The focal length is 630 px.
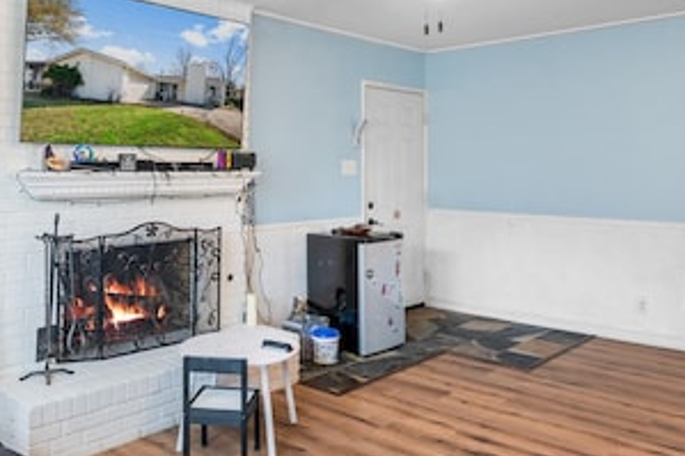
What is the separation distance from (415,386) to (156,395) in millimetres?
1608

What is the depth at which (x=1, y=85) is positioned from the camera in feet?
10.2

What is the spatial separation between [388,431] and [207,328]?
4.69 feet

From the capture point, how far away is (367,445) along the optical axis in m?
3.32

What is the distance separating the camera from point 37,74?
10.5ft

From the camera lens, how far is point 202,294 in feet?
13.9

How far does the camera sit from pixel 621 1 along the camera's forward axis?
14.4 ft

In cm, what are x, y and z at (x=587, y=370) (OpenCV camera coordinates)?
(161, 90, 455)

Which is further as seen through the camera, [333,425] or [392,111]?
[392,111]

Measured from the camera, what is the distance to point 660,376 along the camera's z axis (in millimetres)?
4450

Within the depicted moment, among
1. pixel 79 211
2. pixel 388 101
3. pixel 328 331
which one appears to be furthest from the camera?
pixel 388 101

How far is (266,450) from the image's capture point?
3223mm

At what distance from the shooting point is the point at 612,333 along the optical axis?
5.32 m

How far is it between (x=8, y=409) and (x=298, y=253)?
241 centimetres

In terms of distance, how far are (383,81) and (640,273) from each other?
2.59 m

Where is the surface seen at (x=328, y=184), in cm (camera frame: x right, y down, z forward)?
(-13, -39, 528)

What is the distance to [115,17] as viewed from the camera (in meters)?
3.46

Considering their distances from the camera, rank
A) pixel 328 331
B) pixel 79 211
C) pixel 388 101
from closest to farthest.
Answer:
pixel 79 211
pixel 328 331
pixel 388 101

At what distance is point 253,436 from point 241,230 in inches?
60.3

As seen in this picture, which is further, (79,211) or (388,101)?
(388,101)

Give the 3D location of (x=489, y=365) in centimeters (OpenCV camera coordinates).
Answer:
(97, 90, 459)

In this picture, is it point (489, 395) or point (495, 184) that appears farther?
point (495, 184)

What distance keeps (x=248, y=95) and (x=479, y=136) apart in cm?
246
